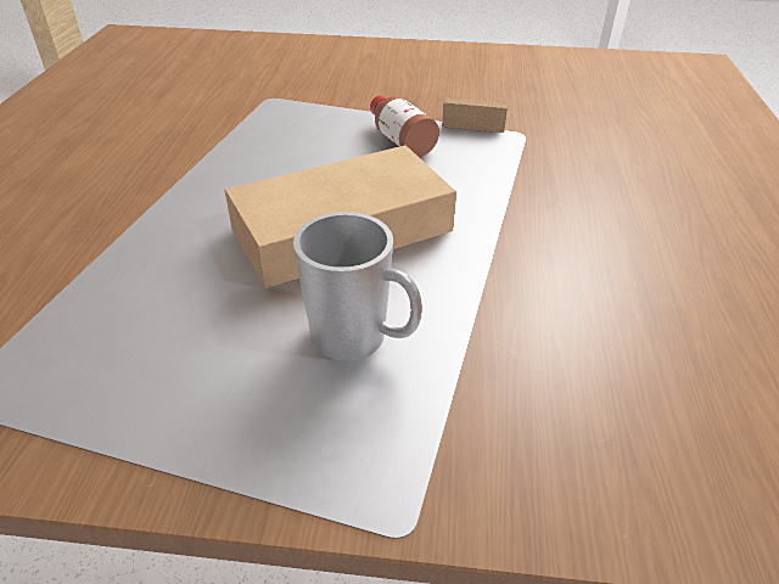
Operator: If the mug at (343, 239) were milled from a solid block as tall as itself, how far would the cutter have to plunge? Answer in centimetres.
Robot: 10.4 centimeters
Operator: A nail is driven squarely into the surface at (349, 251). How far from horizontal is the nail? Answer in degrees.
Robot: 3 deg
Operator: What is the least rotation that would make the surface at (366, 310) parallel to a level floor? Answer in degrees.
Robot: 86 deg
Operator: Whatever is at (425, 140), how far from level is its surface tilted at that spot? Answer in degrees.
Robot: 90 deg
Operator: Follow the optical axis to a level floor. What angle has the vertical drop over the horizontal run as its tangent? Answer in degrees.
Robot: 41 deg
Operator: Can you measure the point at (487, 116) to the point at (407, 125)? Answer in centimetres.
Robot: 14.1 centimeters
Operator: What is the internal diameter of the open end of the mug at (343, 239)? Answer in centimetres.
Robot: 7.2 centimeters
